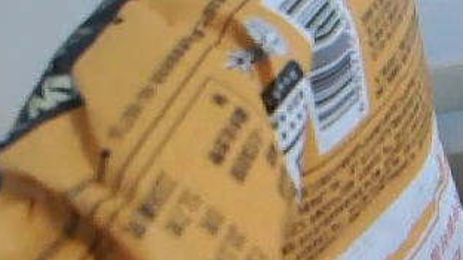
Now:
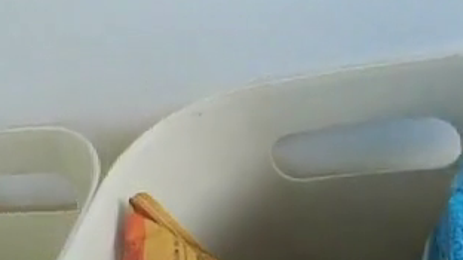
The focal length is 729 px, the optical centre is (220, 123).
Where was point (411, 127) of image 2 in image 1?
[451, 117]
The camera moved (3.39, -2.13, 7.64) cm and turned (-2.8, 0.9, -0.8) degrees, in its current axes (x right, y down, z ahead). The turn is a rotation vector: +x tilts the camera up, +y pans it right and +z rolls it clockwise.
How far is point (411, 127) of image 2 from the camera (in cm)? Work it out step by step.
Match in image 1: (451, 117)
Lens distortion: small
Without the rotation = (451, 117) rotated by (2.8, -0.9, 0.8) degrees = (439, 85)
Parallax in y = 85 - 127 = -42 px
Pixels from centre = 85 - 123 = -38 px
Depth = (focal length · move down - pixels from centre · move ahead) / parallax = (729 · (-2.13) - (-38) · 7.64) / (-42) = (-1552.77 - (-290.32)) / (-42) = -1262.45 / (-42) = 30.1 cm
